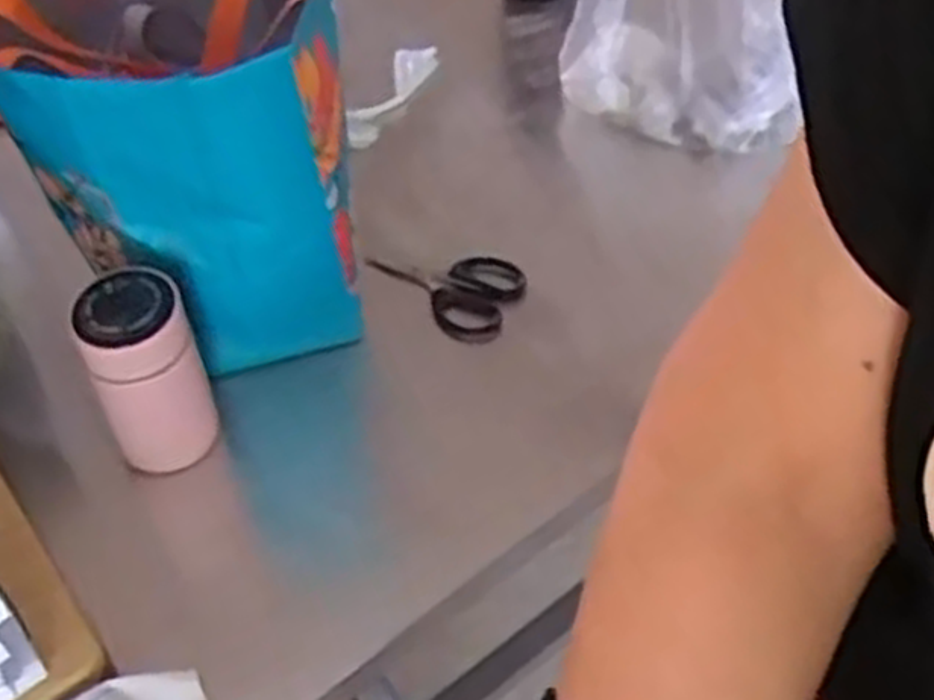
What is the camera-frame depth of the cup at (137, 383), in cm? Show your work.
Edges: (112, 271), (179, 471)
Real size across the view ~ 12.7 cm
Size in pixels = sqrt((179 - 112)**2 + (471 - 271)**2) = 211 px
Focal length ~ 1180 px
Depth = focal length * real size / size in pixels = 1180 * 12.7 / 211 = 71.0 cm
